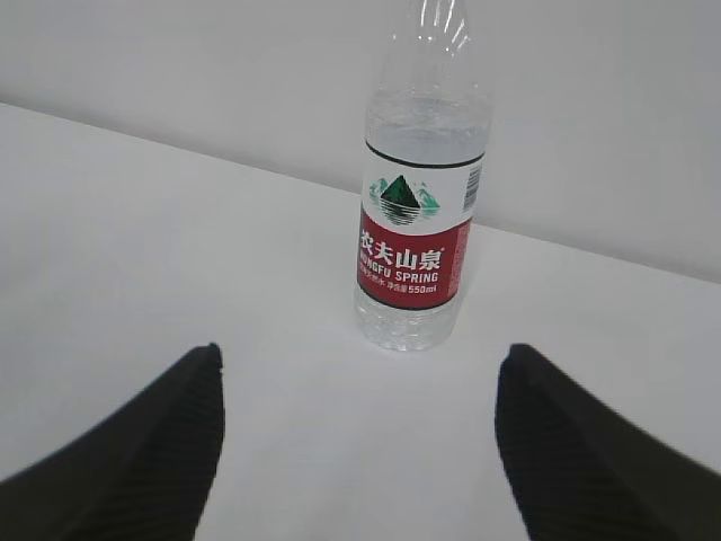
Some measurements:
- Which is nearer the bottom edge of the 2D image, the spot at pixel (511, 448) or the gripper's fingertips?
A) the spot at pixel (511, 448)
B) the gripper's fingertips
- A
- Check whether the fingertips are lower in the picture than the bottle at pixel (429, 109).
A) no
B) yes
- B
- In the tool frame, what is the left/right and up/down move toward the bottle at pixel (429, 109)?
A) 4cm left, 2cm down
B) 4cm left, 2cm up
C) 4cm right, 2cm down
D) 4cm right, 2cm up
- D
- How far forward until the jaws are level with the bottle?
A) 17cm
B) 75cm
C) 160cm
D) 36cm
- A
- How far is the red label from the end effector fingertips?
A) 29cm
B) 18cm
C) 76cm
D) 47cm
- B
